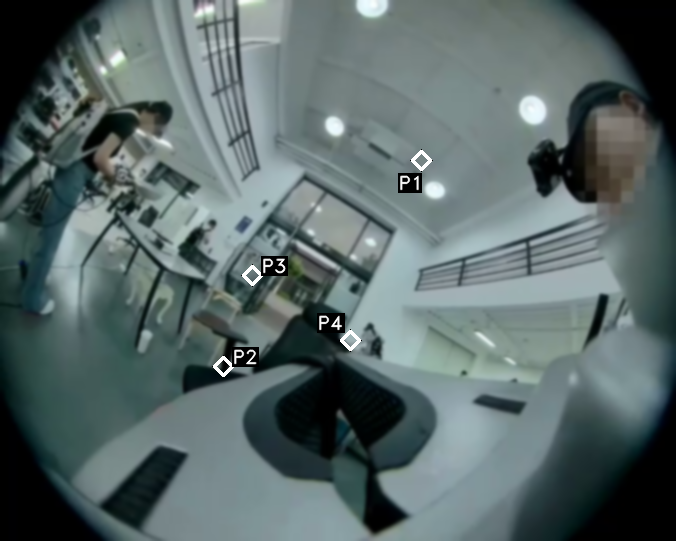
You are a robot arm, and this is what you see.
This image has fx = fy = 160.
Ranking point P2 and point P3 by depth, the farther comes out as point P3.
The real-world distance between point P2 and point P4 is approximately 12 ft.
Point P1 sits 12 ft from the camera.
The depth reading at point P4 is 13 ft.
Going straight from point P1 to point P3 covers 18 ft.
